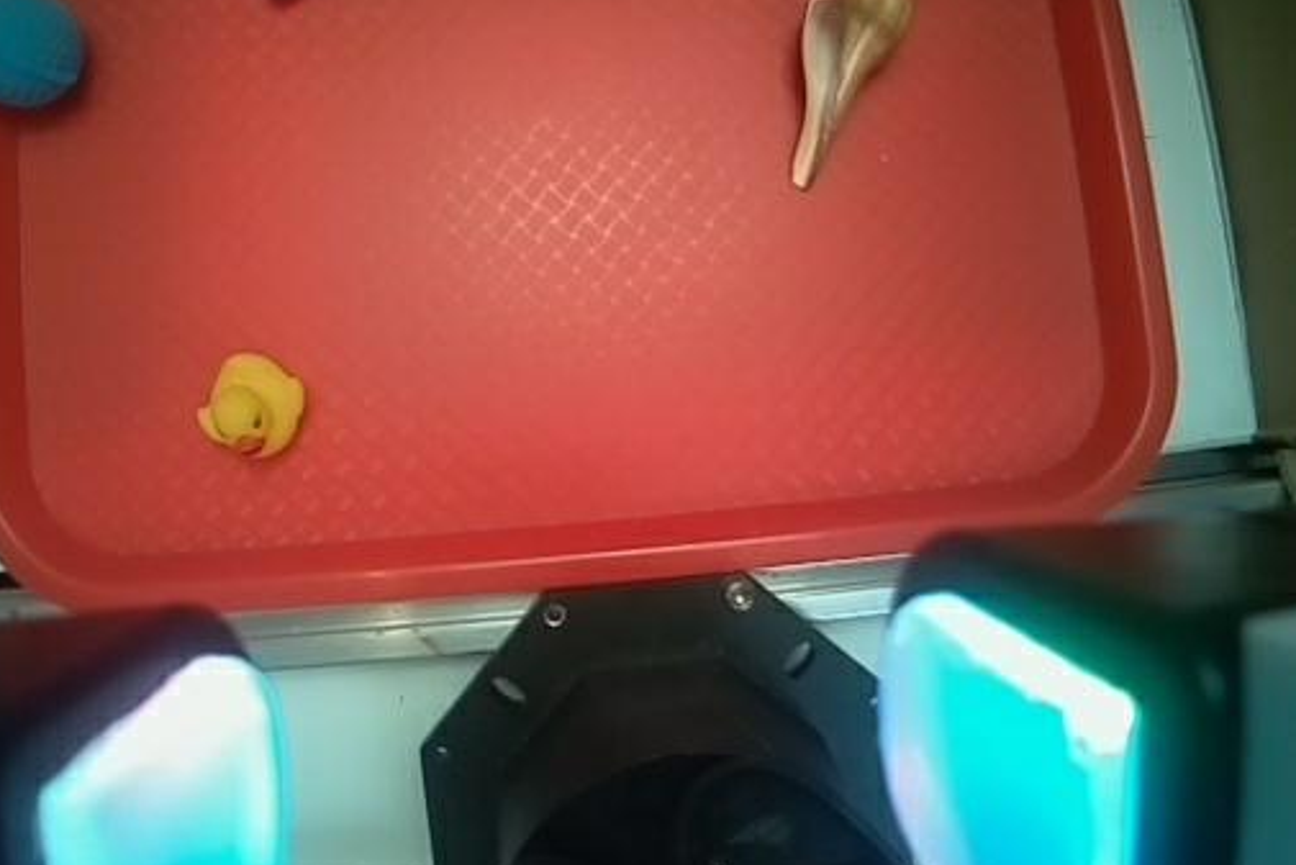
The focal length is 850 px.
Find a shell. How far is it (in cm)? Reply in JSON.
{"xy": [850, 50], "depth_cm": 29.6}
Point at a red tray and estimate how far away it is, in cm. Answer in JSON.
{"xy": [581, 540], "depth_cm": 28.6}
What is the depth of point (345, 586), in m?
0.28
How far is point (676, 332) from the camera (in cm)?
30.0
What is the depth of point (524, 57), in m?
0.30
